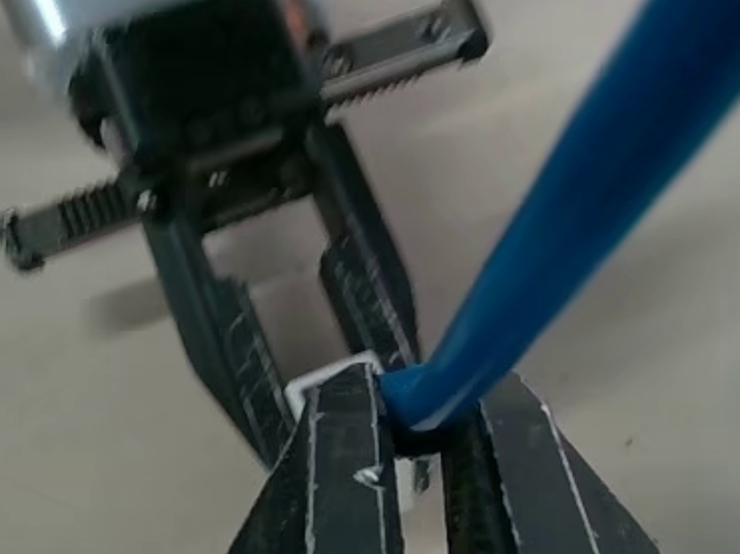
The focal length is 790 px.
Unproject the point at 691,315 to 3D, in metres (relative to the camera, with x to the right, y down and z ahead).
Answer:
(0.074, 0.009, 0.184)

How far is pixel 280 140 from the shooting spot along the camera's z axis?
0.487ft

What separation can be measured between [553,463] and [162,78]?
0.310ft

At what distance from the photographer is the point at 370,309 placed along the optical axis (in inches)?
5.75

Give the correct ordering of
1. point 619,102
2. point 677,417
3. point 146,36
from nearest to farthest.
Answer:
point 619,102 → point 146,36 → point 677,417

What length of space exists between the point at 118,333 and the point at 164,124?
0.226 ft

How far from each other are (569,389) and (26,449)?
12.1 cm

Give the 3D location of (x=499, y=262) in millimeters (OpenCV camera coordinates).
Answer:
(10, -1, 61)

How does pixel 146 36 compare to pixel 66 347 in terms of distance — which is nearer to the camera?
pixel 146 36

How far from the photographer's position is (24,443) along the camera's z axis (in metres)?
0.171

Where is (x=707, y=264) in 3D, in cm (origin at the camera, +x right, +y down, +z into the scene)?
(8.1, -0.3, 19.2)

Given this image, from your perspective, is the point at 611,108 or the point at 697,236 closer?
the point at 611,108

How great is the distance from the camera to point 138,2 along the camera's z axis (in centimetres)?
12.5

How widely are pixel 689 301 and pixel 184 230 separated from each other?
11.7cm

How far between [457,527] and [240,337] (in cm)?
7.3

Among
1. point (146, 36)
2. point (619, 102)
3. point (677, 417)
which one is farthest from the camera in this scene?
point (677, 417)

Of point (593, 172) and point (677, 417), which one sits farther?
point (677, 417)

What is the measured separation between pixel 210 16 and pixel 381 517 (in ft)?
0.322

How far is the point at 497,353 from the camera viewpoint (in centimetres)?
6.8

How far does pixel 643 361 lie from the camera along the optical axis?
0.178 metres

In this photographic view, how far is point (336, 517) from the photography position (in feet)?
0.213

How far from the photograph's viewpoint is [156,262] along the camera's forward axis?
14.8 centimetres

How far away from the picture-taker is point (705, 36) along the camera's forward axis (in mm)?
43
